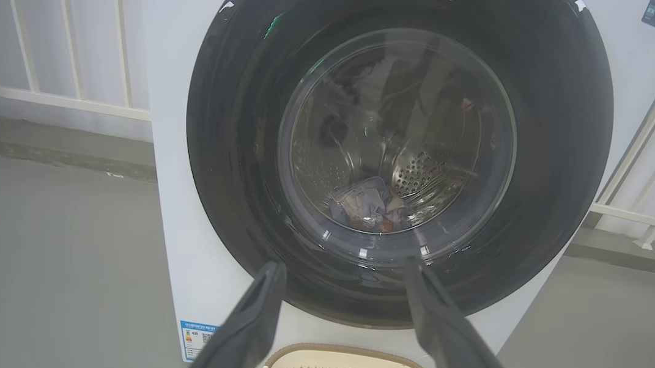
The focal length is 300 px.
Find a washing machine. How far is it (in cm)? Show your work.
Pixel: (381, 129)
Edges: (158, 185), (600, 185)
Size in the image = 600 - 158 = 442 px
Actual size ~ 52.6 cm
Distance = focal length * actual size / size in the image = 300 * 52.6 / 442 = 35.7 cm
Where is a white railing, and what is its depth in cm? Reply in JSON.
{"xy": [126, 109], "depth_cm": 95.4}
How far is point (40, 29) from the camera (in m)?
0.823
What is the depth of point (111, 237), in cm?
78.3
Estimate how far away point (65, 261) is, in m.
0.685
